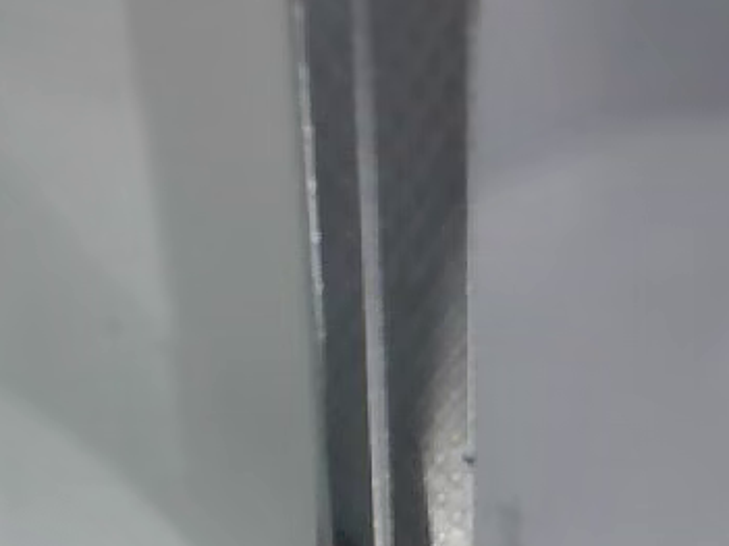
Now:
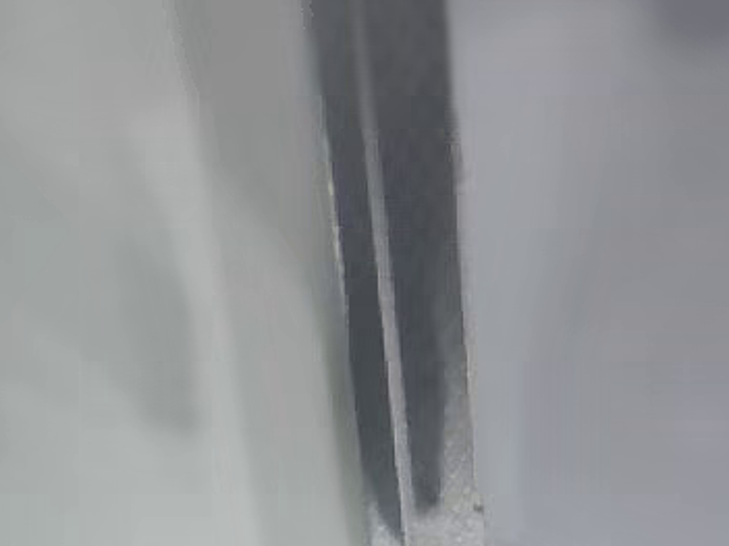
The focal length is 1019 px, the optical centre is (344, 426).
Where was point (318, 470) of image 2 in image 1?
[267, 403]
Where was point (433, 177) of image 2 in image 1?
[439, 11]
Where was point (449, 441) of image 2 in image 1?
[438, 373]
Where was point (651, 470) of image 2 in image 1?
[688, 420]
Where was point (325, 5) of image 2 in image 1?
out of view
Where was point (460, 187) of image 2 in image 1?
[475, 28]
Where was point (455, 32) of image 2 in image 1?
out of view
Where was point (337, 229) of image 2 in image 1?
[305, 77]
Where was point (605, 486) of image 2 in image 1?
[629, 439]
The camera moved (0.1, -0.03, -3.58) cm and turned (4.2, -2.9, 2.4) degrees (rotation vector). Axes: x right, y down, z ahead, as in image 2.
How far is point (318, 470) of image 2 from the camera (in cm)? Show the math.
In image 1: (267, 403)
Lens distortion: small
Without the rotation = (267, 403) rotated by (-4.2, 2.9, -2.4) degrees = (319, 480)
Parallax in y = 480 - 470 = 10 px
Pixels from centre = 480 - 426 = 54 px
Depth = (focal length * move down - pixels from centre * move ahead) / parallax = (1019 * (-0.03) - 54 * (-3.58)) / 10 = (-30.57 - (-193.32)) / 10 = 162.75 / 10 = 16.3 cm
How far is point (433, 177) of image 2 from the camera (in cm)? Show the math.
In image 1: (439, 11)
Lens distortion: small
Without the rotation = (439, 11) rotated by (-4.2, 2.9, -2.4) degrees = (472, 89)
Parallax in y = 89 - 177 = -88 px
Pixels from centre = 89 - 426 = -337 px
Depth = (focal length * move down - pixels from centre * move ahead) / parallax = (1019 * (-0.03) - (-337) * (-3.58)) / (-88) = (-30.57 - 1206.46) / (-88) = -1237.03 / (-88) = 14.1 cm
